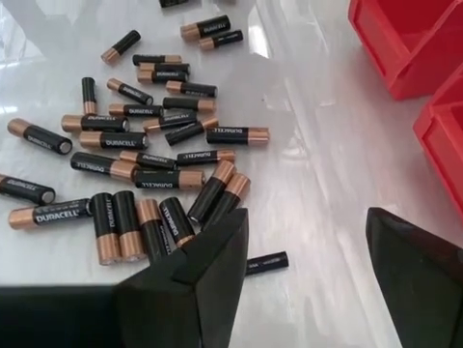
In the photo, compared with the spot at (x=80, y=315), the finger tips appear higher.
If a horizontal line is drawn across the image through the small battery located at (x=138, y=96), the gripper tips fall below it.
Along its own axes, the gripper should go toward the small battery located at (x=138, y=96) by 13.0 cm to the left and 2.3 cm up.
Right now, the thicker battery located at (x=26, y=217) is 20.3 cm from the gripper tips.
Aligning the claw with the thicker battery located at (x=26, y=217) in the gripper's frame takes 17.9 cm to the left and 4.5 cm down.
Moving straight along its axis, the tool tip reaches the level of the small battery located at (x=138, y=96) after 17.3 cm.
